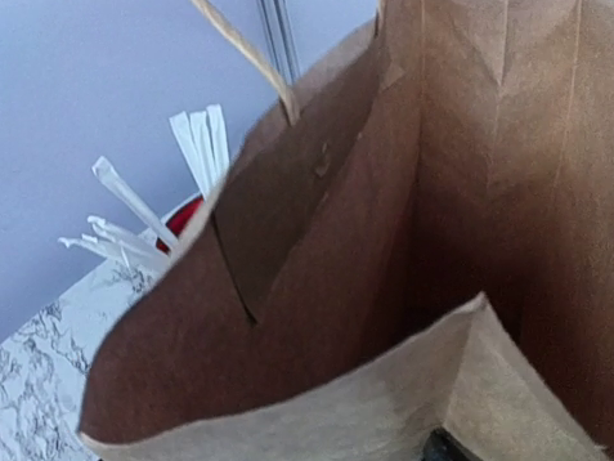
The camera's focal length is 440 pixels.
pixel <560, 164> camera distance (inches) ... 9
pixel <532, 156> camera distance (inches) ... 9
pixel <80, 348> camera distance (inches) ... 18
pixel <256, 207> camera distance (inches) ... 5
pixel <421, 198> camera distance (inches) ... 11
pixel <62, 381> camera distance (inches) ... 16
